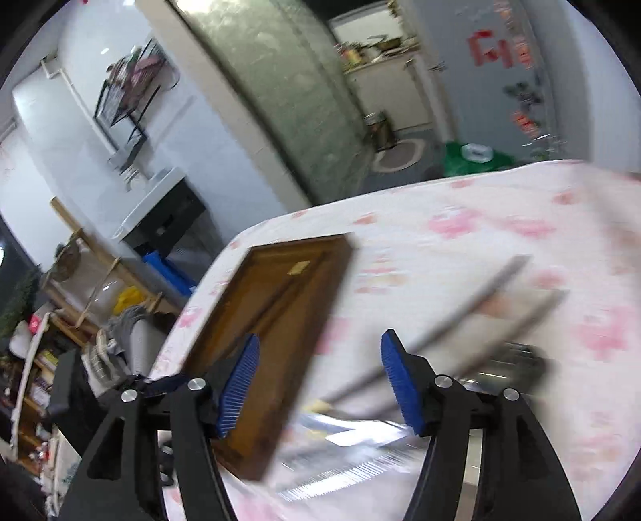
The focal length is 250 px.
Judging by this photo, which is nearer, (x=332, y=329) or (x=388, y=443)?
(x=388, y=443)

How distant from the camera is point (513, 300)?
160 mm

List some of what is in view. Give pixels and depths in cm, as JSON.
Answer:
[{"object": "tray", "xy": [281, 321], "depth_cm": 27.0}]

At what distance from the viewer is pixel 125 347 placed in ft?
2.226

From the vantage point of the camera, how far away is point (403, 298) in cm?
22.4

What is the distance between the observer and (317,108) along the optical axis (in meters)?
1.225

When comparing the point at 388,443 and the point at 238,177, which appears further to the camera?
the point at 238,177

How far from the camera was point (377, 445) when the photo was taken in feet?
0.477

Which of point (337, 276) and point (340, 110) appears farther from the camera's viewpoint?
point (340, 110)

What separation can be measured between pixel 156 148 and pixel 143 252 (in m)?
0.537

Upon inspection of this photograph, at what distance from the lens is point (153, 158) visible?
0.880 metres

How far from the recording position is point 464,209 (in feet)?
0.818

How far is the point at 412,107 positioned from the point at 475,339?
213.8 cm

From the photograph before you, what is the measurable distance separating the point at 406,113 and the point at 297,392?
7.242 feet

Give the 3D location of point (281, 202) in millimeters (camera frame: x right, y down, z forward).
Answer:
(-144, -256, 900)

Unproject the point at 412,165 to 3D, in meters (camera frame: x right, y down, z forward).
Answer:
(0.625, -0.706, 1.463)

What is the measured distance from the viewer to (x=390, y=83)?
1.521 m

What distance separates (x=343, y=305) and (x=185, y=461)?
22.2 centimetres
